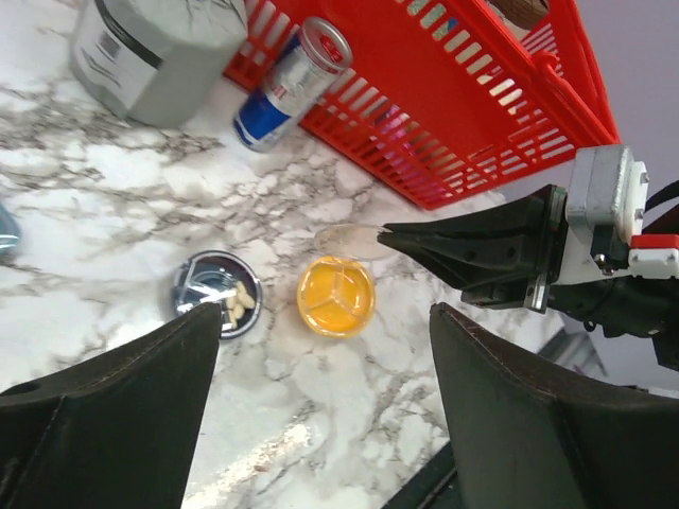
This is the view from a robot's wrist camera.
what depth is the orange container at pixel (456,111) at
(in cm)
42.1 centimeters

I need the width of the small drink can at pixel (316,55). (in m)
0.047 meters

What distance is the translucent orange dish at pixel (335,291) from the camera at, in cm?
37.5 centimeters

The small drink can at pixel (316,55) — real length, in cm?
14.0 centimeters

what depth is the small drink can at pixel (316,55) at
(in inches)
13.2 inches

